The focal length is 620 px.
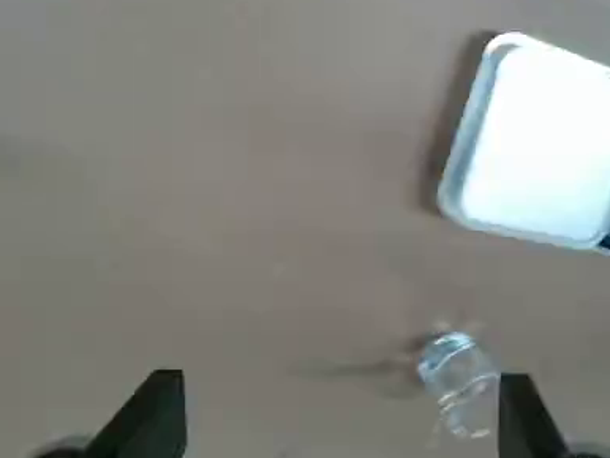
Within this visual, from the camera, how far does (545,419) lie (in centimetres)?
11.4

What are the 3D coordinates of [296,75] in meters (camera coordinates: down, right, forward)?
(-0.109, -0.006, 0.432)

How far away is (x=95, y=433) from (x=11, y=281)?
0.135 metres

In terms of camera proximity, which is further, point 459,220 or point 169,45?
point 459,220

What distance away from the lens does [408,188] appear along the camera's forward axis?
1.575 ft

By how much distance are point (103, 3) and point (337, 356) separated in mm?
316

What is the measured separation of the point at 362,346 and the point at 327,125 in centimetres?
19.0

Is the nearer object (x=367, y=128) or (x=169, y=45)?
(x=169, y=45)

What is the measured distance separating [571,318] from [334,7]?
36.0cm

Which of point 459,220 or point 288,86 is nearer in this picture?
point 288,86

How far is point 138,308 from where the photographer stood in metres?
0.466

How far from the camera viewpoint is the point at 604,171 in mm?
471

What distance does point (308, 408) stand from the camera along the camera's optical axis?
1.728 feet

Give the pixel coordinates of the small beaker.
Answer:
(455,375)

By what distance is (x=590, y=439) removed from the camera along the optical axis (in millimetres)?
616

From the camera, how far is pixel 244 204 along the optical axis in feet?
1.498

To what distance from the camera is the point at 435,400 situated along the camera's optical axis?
553 millimetres

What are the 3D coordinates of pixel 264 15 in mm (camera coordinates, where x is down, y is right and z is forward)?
(-146, -27, 415)
